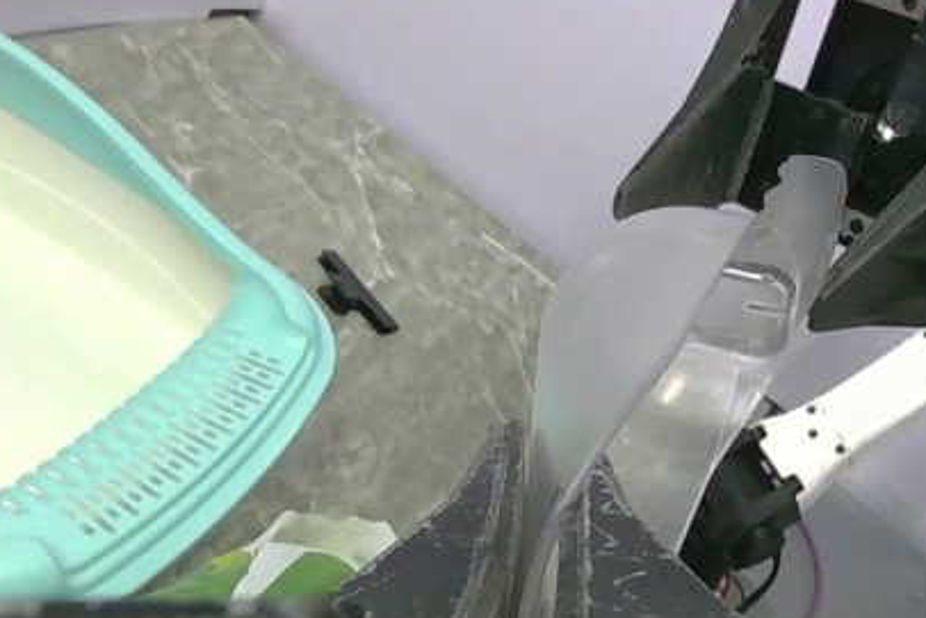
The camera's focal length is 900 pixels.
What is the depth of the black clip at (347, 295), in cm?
82.8
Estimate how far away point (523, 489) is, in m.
0.117
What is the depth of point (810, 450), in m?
0.633
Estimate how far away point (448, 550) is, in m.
0.093
